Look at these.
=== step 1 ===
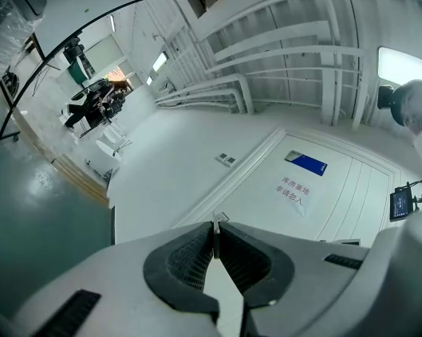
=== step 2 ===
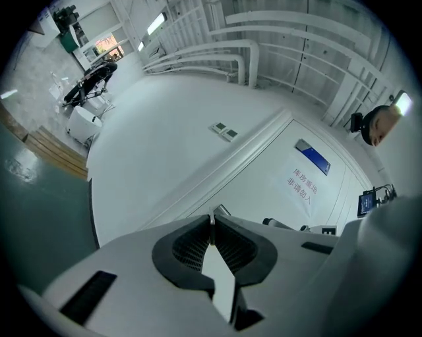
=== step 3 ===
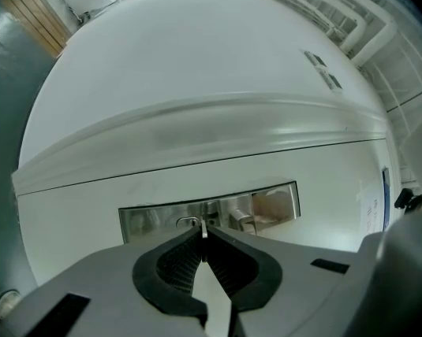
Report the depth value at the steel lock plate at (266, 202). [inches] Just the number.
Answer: 7.4
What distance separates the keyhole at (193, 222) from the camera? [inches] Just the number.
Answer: 6.9
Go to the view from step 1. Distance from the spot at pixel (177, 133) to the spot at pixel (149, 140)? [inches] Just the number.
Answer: 36.7
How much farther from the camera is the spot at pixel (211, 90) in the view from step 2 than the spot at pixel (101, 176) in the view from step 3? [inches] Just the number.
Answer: 32.9
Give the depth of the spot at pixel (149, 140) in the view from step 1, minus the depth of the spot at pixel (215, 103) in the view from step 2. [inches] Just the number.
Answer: 65.2
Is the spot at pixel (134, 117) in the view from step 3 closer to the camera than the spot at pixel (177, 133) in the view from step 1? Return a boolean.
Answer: true
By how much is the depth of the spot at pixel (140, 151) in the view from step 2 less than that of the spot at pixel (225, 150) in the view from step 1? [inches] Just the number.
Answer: 15.5
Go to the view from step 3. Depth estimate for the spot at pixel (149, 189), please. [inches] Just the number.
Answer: 7.1
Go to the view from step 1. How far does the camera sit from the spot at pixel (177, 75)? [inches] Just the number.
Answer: 98.6
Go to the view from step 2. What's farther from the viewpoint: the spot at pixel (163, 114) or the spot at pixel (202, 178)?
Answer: spot at pixel (163, 114)
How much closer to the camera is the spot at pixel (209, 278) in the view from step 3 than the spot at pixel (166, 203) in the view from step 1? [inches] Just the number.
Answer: 34.1
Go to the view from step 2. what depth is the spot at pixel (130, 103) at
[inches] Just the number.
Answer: 61.6
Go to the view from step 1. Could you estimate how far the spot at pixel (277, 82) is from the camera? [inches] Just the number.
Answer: 43.3
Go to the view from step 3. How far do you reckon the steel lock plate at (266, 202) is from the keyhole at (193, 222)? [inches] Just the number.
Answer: 4.9
